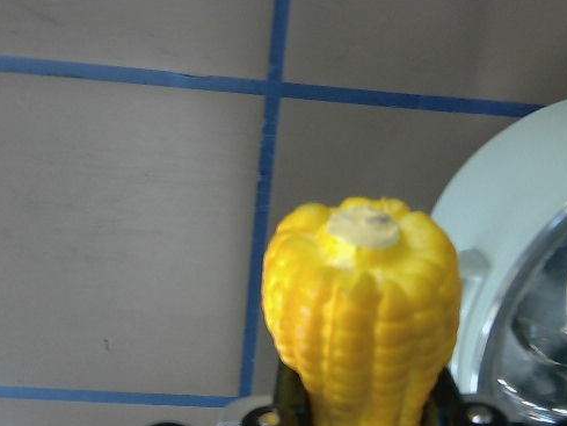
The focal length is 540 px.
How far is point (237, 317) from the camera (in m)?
0.397
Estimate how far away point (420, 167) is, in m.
0.385
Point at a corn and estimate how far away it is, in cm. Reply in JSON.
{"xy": [362, 287], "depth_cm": 11.1}
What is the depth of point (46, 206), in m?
0.362
